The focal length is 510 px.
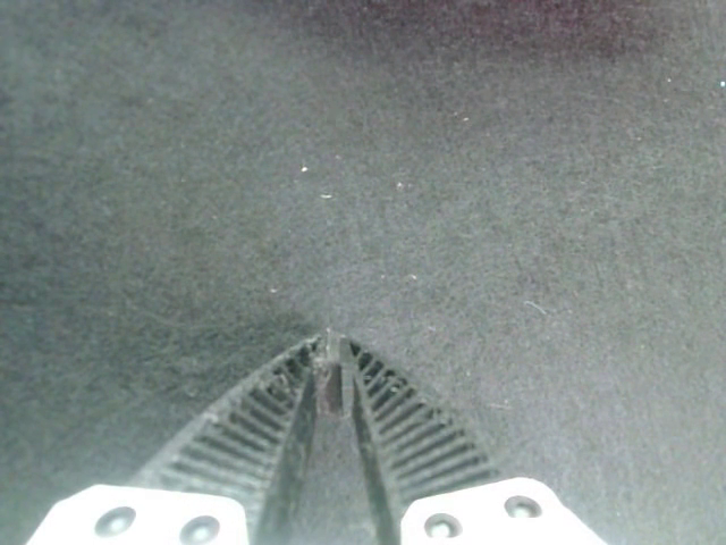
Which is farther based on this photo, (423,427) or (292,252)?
(292,252)

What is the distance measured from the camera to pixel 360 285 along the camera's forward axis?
0.478 ft

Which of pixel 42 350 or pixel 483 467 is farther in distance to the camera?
pixel 42 350

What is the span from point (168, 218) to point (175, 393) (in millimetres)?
46

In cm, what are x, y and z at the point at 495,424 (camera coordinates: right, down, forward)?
(3.4, 4.4, 14.9)

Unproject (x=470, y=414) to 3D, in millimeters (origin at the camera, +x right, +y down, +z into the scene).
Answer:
(27, 41, 149)

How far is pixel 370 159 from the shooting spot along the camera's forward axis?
0.150 metres

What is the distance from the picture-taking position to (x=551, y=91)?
165 mm

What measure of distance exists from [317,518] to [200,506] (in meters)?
0.066

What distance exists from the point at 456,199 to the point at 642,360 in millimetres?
77

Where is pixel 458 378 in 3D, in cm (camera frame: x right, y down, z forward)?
(2.3, 3.1, 14.9)

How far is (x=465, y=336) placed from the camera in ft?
0.493

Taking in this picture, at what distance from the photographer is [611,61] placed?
0.559ft

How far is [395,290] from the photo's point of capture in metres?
0.148

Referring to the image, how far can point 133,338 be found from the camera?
133 millimetres

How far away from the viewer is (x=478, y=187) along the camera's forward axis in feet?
0.512

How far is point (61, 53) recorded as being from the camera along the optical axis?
0.137 metres

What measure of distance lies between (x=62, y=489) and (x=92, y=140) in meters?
0.089

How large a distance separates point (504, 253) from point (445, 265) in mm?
19

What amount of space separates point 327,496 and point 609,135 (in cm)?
14.0
